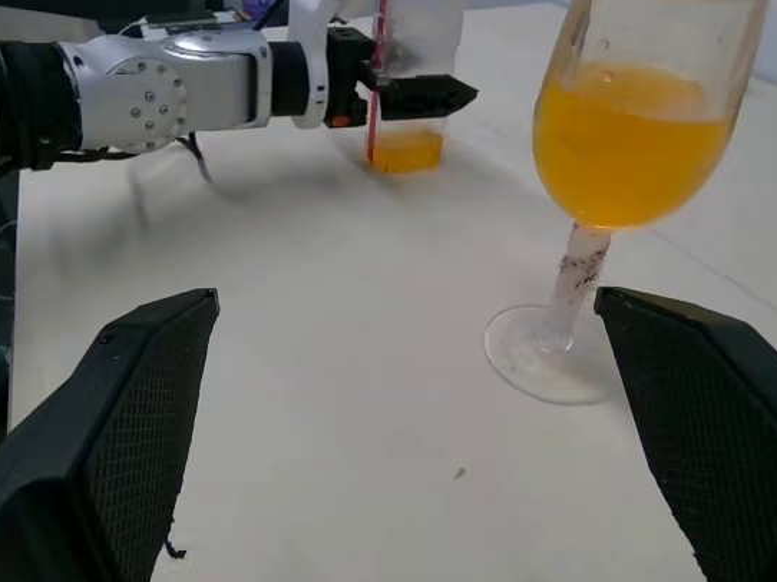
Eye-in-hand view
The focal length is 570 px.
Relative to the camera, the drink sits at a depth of 41.3 cm.
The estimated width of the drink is 3.5 cm.
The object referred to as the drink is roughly 5.6 cm long.
